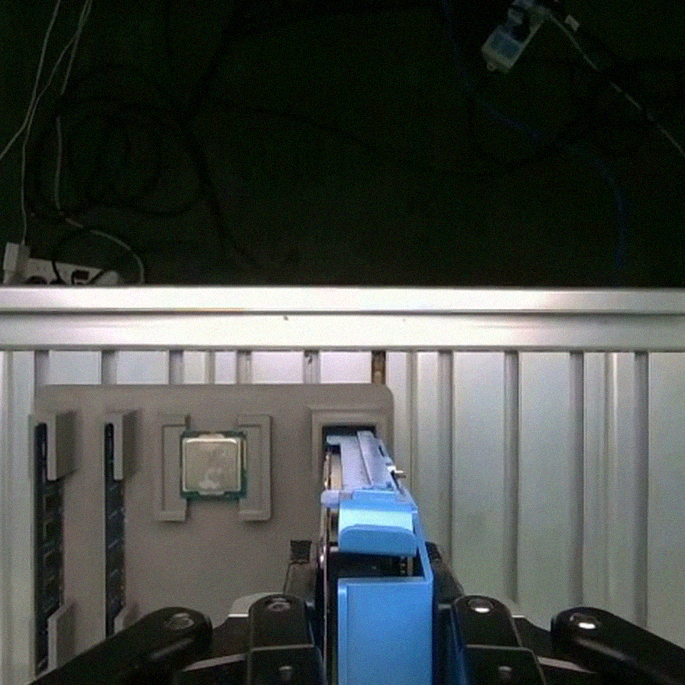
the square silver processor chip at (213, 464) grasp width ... 1.4 in.
